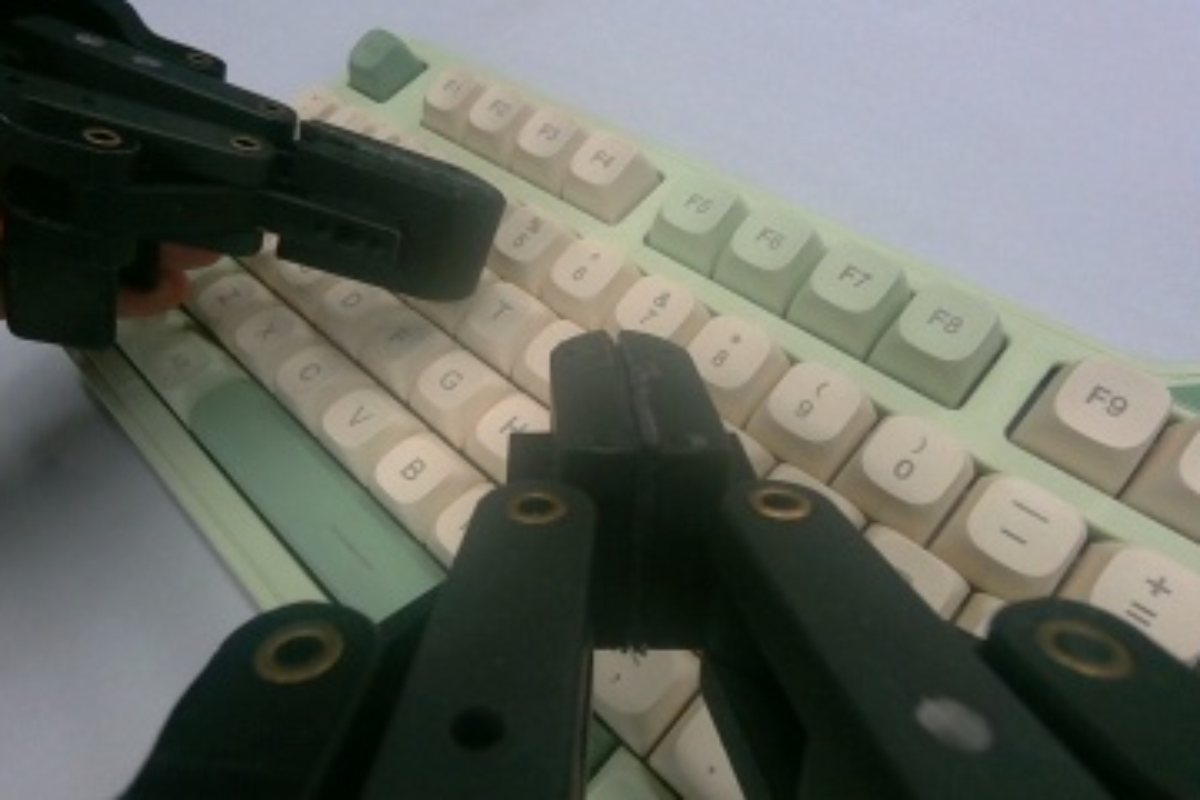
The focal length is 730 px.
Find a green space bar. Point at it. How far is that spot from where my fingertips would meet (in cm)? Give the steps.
Where the fingertips would meet: pixel (619, 442), depth: about 11.2 cm
Green space bar: pixel (368, 565), depth: about 13.4 cm
Forward = object depth - fingertip depth = 13.4 - 11.2 = 2.2 cm
Right of the fingertips: about -4.5 cm
Down from the fingertips: about 2.4 cm
Distance = sqrt(forward^2 + right^2 + down^2) = sqrt(2.2^2 + (-4.5)^2 + 2.4^2) = 5.6 cm
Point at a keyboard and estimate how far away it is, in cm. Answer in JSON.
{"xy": [1041, 465], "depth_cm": 12.5}
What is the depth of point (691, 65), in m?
0.257
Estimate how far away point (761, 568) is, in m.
0.064
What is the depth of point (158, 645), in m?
0.163
